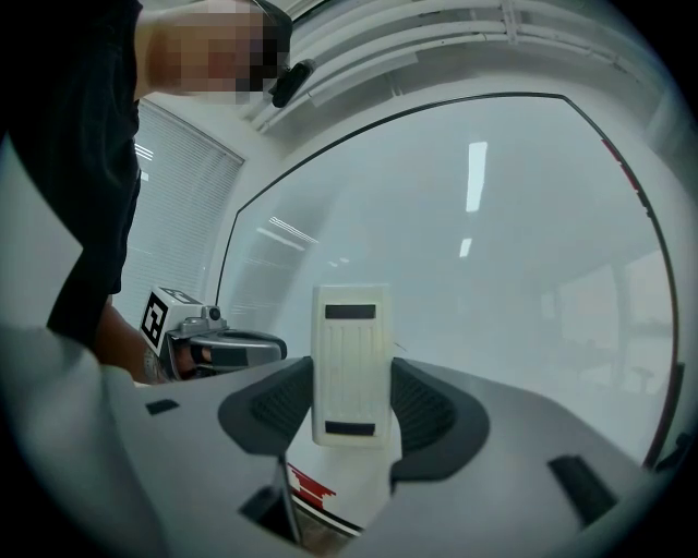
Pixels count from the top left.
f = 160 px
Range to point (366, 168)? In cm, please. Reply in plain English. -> From the lens, point (366, 168) is about 30.0 centimeters away.
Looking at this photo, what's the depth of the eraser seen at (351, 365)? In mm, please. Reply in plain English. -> The estimated depth of the eraser seen at (351, 365) from the camera is 95 millimeters.
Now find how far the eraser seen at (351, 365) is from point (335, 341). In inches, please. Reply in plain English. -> Point (335, 341) and the eraser seen at (351, 365) are 0.7 inches apart.
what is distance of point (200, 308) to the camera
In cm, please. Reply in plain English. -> The range from the camera to point (200, 308) is 16.6 centimeters.
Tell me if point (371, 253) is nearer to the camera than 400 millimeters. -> yes
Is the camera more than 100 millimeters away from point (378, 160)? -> yes
